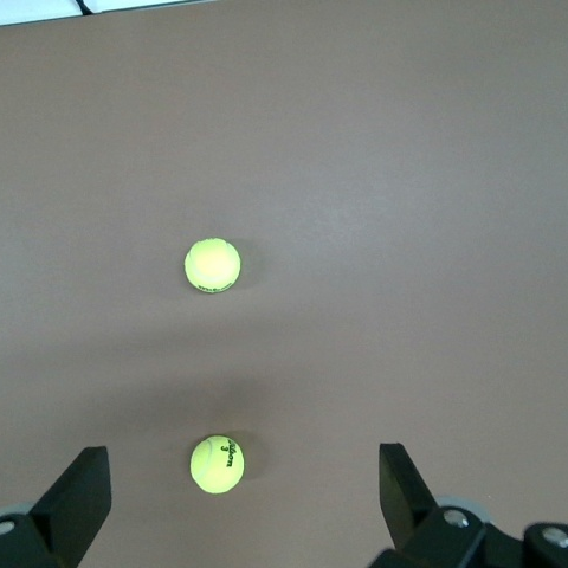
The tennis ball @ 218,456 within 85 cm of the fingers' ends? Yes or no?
yes
